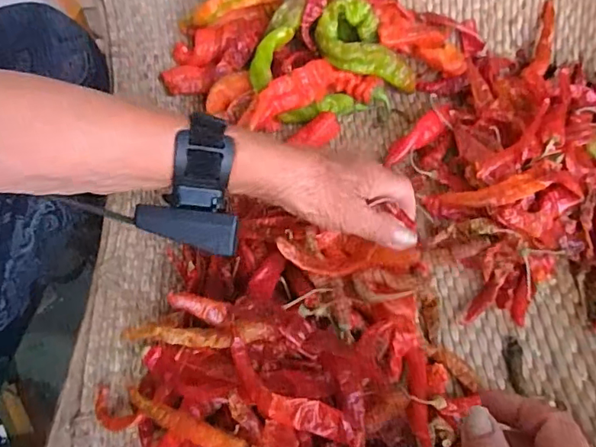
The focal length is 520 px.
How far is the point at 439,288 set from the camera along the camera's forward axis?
431mm

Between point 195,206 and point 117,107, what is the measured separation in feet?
0.258

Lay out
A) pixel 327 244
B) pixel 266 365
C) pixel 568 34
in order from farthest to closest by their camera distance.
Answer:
pixel 568 34 > pixel 327 244 > pixel 266 365

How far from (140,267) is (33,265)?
4.72 inches

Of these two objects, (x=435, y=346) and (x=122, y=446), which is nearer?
(x=122, y=446)

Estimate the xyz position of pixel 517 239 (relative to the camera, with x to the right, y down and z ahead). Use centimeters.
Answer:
(17.5, 1.3, 41.7)

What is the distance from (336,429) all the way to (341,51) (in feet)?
1.119

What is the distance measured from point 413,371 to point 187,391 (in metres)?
0.163

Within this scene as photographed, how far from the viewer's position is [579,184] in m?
0.446

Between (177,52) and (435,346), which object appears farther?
(177,52)

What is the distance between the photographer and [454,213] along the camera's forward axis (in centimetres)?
45.2

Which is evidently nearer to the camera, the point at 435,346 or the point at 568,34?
the point at 435,346

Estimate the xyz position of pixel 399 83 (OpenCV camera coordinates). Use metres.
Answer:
(0.102, -0.141, 0.526)

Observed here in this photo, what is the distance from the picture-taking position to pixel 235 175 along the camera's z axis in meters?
0.330

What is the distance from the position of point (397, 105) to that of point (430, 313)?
23.1 cm

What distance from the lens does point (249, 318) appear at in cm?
33.0

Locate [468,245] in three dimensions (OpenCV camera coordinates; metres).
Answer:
(0.138, 0.018, 0.424)

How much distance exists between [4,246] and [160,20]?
0.282m

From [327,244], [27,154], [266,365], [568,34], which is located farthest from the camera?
[568,34]

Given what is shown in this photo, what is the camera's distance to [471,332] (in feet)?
1.365

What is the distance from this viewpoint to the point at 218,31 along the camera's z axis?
0.516m

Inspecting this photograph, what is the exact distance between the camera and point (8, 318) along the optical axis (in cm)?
43.0

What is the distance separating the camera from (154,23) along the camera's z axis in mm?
537
